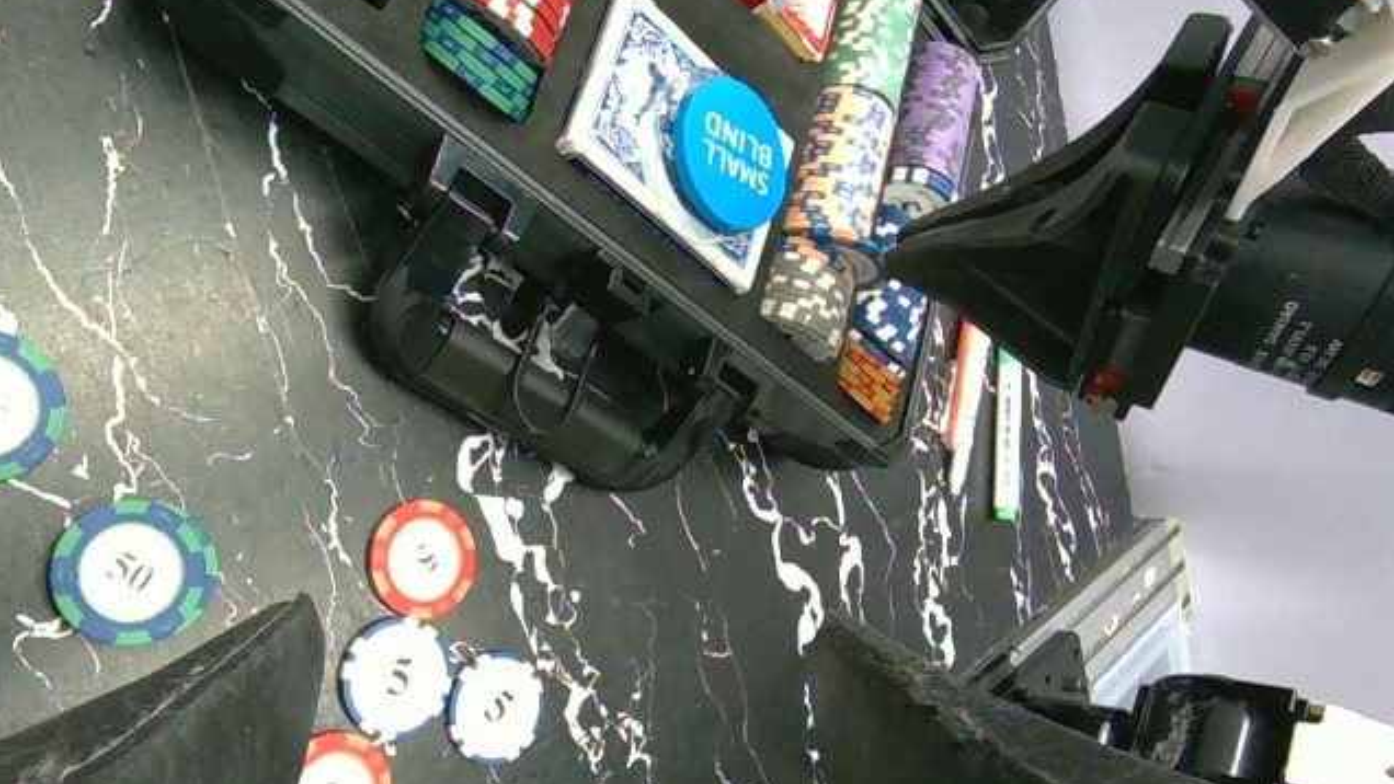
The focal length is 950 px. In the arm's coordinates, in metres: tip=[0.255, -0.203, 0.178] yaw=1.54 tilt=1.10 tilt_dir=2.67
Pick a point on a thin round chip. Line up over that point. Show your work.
Thin round chip: at (134, 552)
Where the gripper would land: (212, 592)
Error right in the picture ≈ -0.021 m
Error up in the picture ≈ 0.011 m
Picture right, in the arm's axes = (cos(yaw), sin(yaw)) = (cos(1.54), sin(1.54)) = (0.031, 1.000)
Picture up, in the arm's axes = (-sin(yaw), cos(yaw)) = (-1.000, 0.031)
Move = error right × picture right + error up × picture up = -0.021 × (0.031, 1.000) + 0.011 × (-1.000, 0.031) = (-0.012, -0.021) m
Target = tip + move = (0.255, -0.203) + (-0.012, -0.021) = (0.243, -0.224) m
Length of the move = √((-0.012)² + (-0.021)²) = 0.024 m
Lined up to begin with (within 0.02 m)? 0.024 ≥ 0.02, so no
